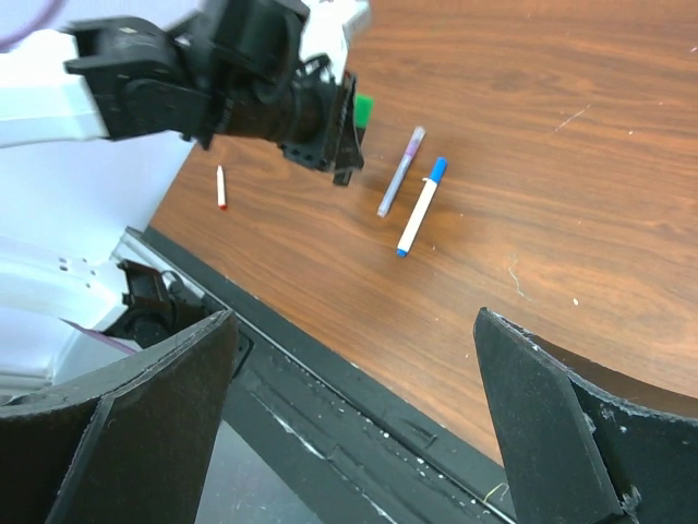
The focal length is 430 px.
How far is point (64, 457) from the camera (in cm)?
6.2
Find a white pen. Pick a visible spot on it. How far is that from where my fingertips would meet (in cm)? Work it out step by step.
Where the fingertips would meet: pixel (353, 320), depth ≈ 14.9 cm
White pen: pixel (432, 182), depth ≈ 48.9 cm
Ahead = object depth - fingertip depth = 48.9 - 14.9 = 34.0 cm
Right of the fingertips ≈ 8.7 cm
Down from the fingertips ≈ -11.6 cm
Straight-line distance = √(ahead² + right² + down²) = √(34.0² + 8.7² + (-11.6)²) = 37.0 cm
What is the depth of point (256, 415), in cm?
51.0
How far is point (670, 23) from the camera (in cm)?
42.3
